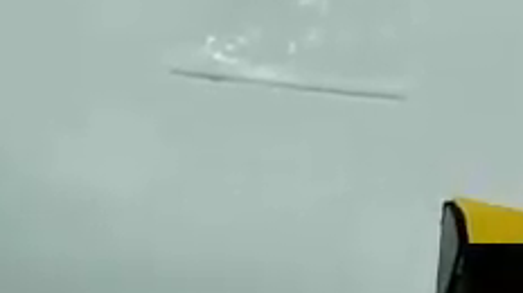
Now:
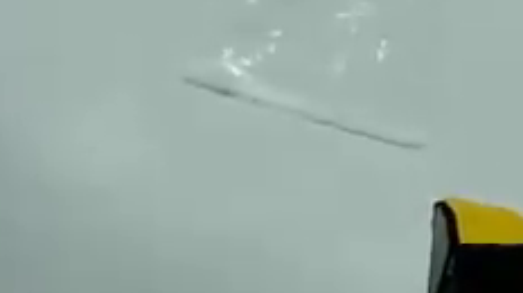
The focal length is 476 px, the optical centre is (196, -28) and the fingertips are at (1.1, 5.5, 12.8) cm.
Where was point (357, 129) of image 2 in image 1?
[340, 90]
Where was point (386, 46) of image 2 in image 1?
[359, 13]
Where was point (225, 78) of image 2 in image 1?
[207, 65]
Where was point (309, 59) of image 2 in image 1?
[286, 36]
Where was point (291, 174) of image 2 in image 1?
[283, 140]
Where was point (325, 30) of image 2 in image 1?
[297, 8]
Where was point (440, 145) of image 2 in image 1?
[420, 94]
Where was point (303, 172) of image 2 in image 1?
[293, 137]
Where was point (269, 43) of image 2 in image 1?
[246, 28]
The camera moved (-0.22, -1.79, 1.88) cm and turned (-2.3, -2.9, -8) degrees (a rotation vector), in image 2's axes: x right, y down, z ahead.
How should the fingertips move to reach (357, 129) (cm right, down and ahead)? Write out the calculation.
In image 1: (340, 90)
Lens distortion: too large to triangulate
Depth ≈ 26.5 cm
Right of the camera ≈ 9.7 cm
Down from the camera ≈ 9.5 cm
From the fingertips = (right, down, depth) − fingertips = (9.7, 9.5, 26.5) − (1.1, 5.5, 12.8) = (8.6, 4.0, 13.7) cm
Between the fingers? no
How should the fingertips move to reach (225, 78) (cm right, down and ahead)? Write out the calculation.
In image 1: (207, 65)
Lens distortion: small
With the camera's turn undone = (207, 65) rotated by (2.3, 2.9, 8) degrees = (219, 48)
Disparity in y = 48 − 78 = -30 px
Pixels from centre = 48 − (-28) = 76 px
Depth = (focal length × move down − pixels from centre × move ahead) / disparity = (476 × (-1.79) − 76 × 1.88) / (-30) = (-852.04 − 142.88) / (-30) = -994.92 / (-30) = 33.2 cm
Right of the camera = (x − centre x) × depth / focal length = (225 − 196) × 33.2 / 476 = 2.0 cm
Down from the camera = (y − centre y) × depth / focal length = (78 − (-28)) × 33.2 / 476 = 7.4 cm
From the fingertips = (right, down, depth) − fingertips = (2.0, 7.4, 33.2) − (1.1, 5.5, 12.8) = (0.9, 1.9, 20.4) cm
Between the fingers? no
